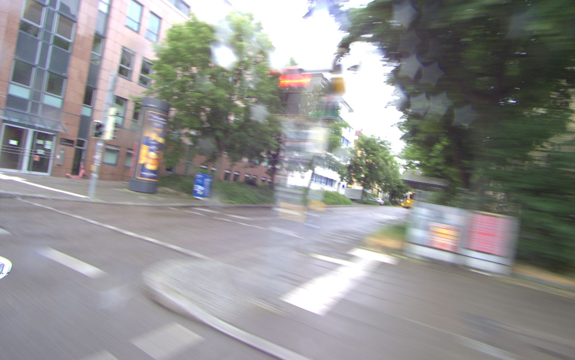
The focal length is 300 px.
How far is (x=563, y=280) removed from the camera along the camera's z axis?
20.6 feet

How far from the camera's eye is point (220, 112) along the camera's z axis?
1807cm

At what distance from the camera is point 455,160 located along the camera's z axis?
66.4 feet

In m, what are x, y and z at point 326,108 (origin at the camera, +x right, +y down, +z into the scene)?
(0.43, -0.88, 3.36)

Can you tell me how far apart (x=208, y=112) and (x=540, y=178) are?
1639 centimetres

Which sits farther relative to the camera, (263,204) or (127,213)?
(263,204)

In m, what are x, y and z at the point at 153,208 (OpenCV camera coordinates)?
(-4.96, 0.73, 10.85)

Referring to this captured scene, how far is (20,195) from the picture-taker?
970cm

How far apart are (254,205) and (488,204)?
12.4m

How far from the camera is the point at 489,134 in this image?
8.86m

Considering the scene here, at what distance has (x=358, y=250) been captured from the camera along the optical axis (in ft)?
25.4

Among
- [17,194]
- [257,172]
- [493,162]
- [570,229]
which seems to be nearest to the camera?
[570,229]

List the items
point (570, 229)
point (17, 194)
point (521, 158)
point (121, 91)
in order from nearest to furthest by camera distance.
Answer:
1. point (570, 229)
2. point (521, 158)
3. point (17, 194)
4. point (121, 91)

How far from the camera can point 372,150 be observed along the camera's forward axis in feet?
158

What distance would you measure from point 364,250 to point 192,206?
8176 mm

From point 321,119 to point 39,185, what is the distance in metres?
14.3

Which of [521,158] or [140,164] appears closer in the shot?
[521,158]

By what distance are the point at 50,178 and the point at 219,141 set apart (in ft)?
30.7

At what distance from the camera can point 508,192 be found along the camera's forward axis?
23.3 feet

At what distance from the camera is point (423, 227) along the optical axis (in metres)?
7.79

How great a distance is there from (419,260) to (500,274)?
69.9 inches

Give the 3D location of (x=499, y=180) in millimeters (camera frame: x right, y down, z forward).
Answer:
(5383, -195, 7568)
